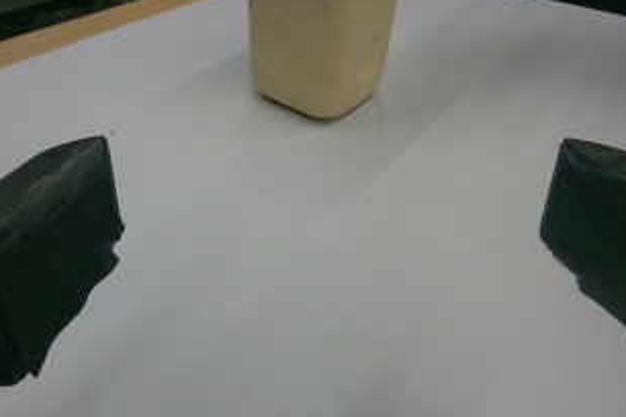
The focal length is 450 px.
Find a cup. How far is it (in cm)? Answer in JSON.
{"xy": [326, 21], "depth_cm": 26.6}
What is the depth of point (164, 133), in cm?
30.2
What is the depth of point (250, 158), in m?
0.285
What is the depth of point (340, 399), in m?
0.173
